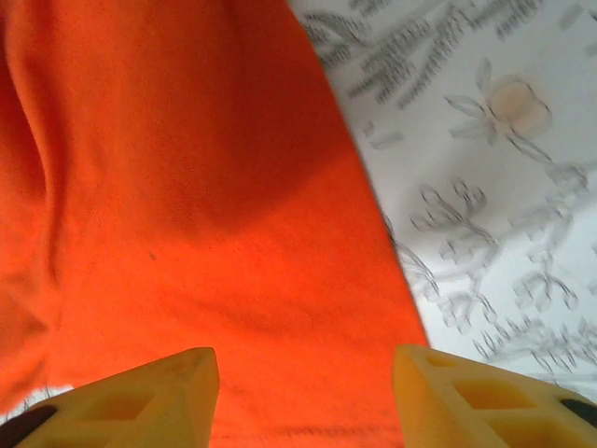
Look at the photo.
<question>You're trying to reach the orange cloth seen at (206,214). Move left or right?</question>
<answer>Left.</answer>
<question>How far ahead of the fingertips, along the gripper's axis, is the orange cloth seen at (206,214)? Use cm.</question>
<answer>Roughly 4.4 centimetres.</answer>
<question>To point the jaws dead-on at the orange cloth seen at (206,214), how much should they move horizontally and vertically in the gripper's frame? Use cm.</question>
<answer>3.3 centimetres left, 2.2 centimetres up.</answer>
